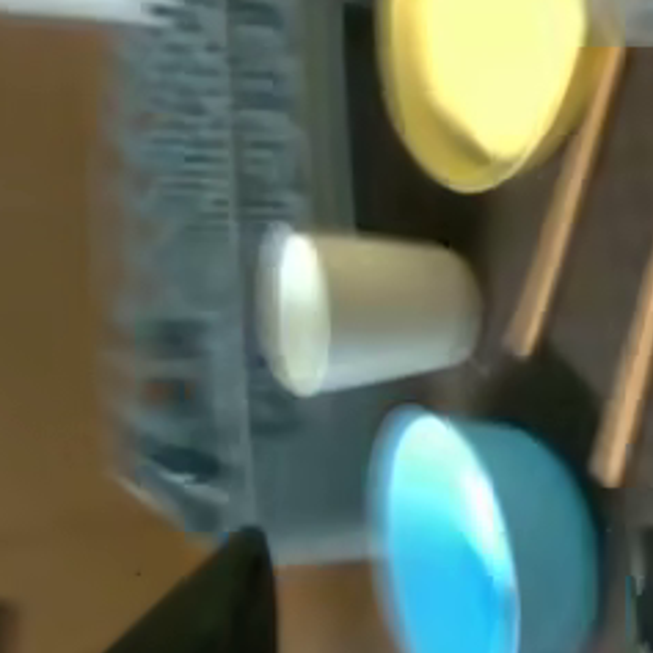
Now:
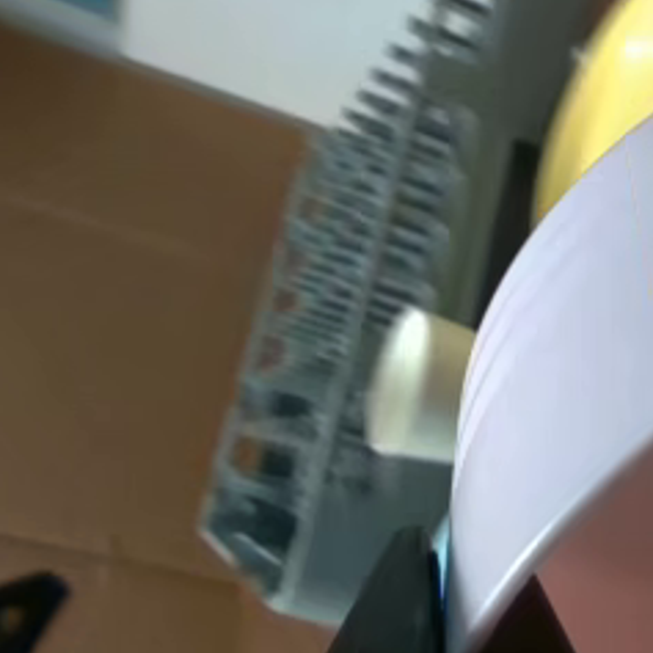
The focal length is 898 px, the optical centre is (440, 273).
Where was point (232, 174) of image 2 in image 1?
[38, 103]
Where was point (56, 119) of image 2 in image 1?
out of view
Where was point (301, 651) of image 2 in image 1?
hidden
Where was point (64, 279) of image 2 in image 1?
out of view
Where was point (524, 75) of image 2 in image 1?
out of view
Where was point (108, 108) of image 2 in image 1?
out of view
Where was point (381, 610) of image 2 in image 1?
on the gripper
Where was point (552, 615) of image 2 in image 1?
on the gripper
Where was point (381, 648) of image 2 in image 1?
on the gripper
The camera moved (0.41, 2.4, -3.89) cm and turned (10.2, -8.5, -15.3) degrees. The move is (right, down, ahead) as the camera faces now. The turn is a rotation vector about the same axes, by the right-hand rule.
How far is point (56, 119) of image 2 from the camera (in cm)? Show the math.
Same point in image 1: out of view, so can't triangulate
Estimated depth ≈ 110.8 cm
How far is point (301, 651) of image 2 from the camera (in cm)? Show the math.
Same point in image 1: hidden, so can't triangulate
Estimated depth ≈ 81.5 cm
